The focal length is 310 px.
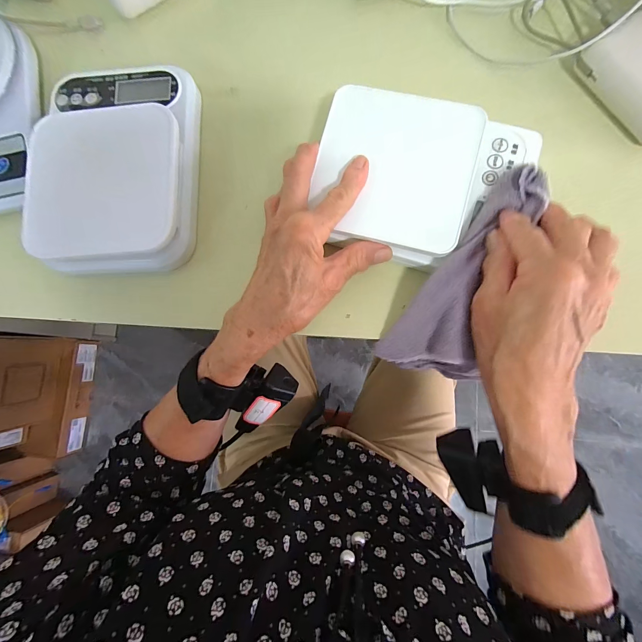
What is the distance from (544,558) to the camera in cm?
22.0

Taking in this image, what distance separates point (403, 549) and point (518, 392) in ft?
0.473

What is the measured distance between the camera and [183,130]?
11.25 inches

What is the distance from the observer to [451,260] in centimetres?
23.8

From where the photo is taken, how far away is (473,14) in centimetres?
29.6

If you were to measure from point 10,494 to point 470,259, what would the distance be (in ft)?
4.569

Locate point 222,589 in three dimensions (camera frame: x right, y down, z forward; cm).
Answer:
(-5.6, 15.4, 17.9)

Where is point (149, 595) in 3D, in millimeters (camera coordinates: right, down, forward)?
(-96, 154, 176)

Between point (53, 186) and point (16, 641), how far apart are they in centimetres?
30.8

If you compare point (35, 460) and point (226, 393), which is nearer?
point (226, 393)

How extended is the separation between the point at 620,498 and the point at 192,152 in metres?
1.291

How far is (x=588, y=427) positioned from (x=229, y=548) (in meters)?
1.102

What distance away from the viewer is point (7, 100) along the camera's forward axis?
302 mm

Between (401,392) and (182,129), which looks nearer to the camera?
(182,129)

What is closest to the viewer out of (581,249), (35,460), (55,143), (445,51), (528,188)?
(581,249)

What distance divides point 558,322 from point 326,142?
0.212 metres

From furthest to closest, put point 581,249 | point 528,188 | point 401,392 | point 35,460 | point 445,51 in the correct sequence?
1. point 35,460
2. point 401,392
3. point 445,51
4. point 528,188
5. point 581,249

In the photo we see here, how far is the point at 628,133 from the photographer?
0.267m

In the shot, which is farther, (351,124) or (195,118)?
(195,118)

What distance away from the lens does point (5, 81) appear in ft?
1.005

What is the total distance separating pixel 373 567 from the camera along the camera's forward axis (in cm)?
22.3

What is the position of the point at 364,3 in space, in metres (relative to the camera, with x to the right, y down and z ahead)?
(0.043, -0.311, 0.306)

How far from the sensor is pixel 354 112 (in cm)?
25.6
